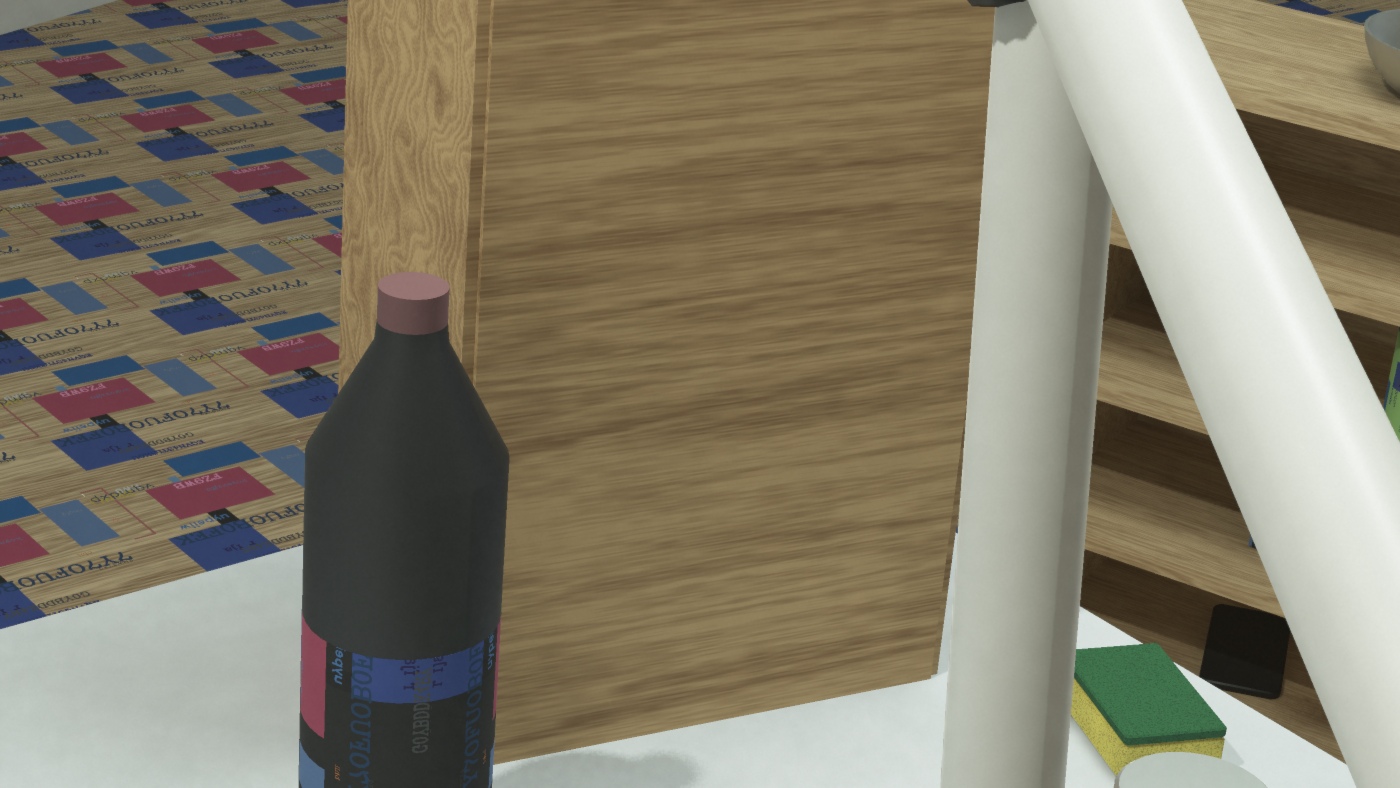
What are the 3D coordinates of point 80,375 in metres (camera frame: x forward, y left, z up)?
(3.459, 0.770, 0.023)

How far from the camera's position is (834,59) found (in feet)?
4.351

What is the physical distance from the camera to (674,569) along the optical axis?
1.410 m

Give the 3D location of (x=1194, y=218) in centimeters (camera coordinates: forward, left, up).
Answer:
(76.8, -13.6, 4.8)

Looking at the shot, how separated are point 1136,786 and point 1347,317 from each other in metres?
1.495

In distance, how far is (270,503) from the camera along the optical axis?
3.190 metres

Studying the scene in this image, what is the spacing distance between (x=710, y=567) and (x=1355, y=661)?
78.5 cm

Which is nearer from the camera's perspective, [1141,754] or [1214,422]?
[1214,422]

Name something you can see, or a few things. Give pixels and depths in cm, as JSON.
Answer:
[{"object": "sponge", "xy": [1140, 705], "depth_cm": 145.8}]

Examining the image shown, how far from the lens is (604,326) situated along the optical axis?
4.364ft

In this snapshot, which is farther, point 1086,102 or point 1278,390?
point 1086,102

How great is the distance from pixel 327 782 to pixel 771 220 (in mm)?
345

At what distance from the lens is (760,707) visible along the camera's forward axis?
58.07 inches

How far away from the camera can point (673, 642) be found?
1.430 m

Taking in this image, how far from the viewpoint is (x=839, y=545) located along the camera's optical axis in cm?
145.3

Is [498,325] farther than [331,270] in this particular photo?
No

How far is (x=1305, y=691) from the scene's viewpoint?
8.693 ft

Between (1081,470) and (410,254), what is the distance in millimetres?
492
